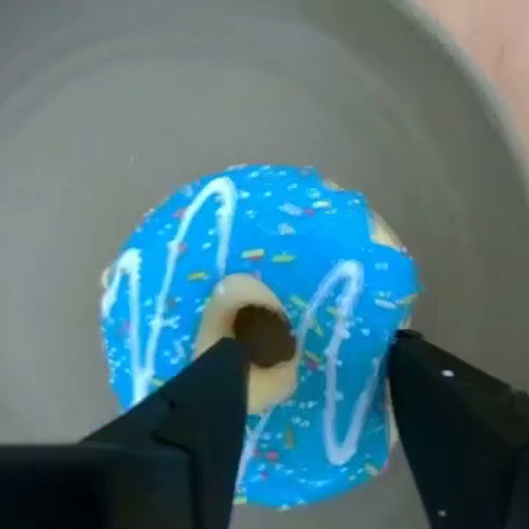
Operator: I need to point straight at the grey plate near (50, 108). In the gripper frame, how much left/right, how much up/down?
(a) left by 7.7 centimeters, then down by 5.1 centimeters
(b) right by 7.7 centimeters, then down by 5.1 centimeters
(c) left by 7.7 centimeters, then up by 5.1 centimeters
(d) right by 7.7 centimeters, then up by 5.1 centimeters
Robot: c
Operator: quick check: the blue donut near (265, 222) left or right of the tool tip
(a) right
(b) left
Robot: b
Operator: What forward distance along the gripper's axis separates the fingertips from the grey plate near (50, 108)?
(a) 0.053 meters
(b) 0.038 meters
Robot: a
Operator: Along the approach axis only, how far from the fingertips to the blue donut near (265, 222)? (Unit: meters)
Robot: 0.006 meters
